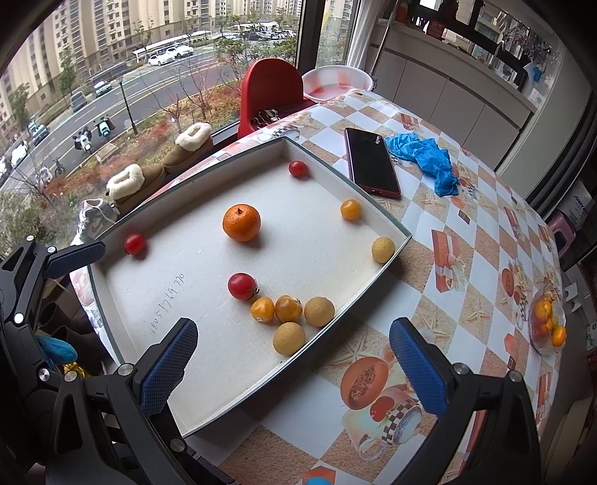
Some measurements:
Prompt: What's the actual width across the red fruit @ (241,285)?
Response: For the red fruit @ (241,285), the width is 0.025 metres.

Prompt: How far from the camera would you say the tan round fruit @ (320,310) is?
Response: The distance between the lens and the tan round fruit @ (320,310) is 0.183 metres.

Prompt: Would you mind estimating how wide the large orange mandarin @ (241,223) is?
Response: The width of the large orange mandarin @ (241,223) is 0.037 metres.

